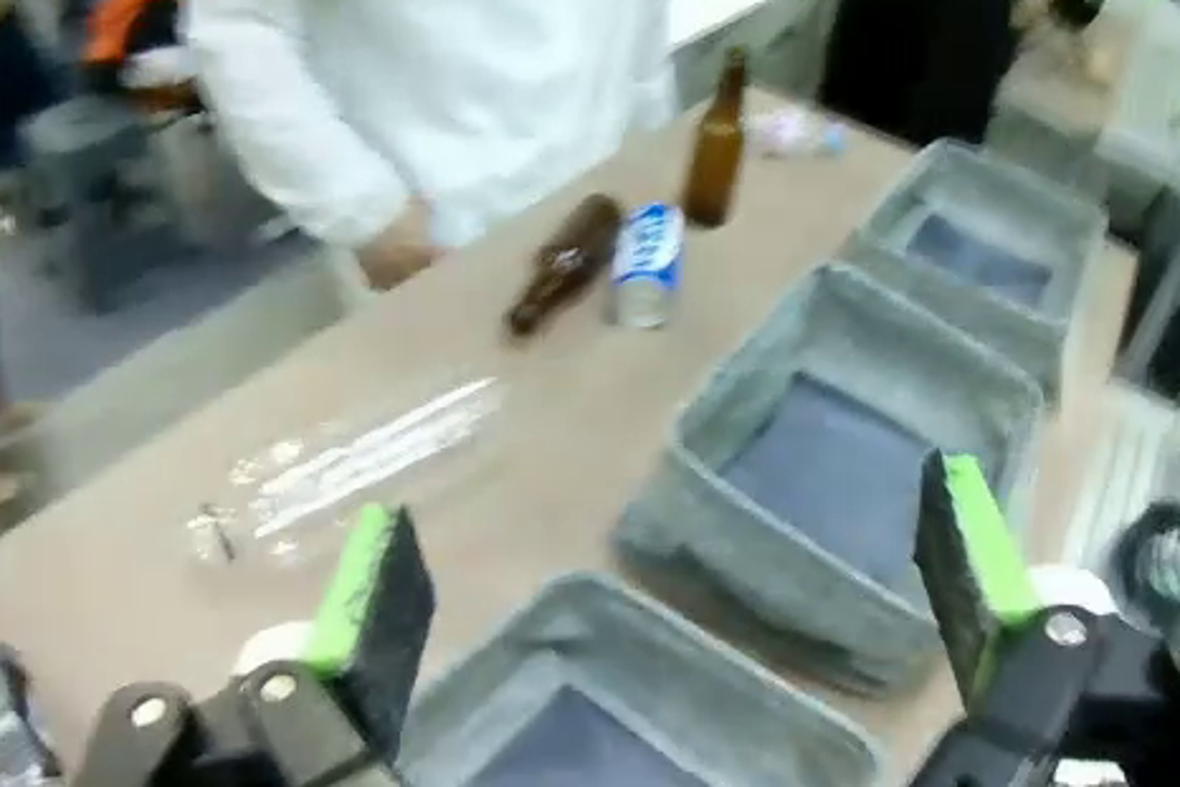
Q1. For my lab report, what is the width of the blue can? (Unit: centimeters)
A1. 5.8 cm.

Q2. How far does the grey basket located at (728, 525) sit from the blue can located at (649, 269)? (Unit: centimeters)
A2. 30.9 cm.

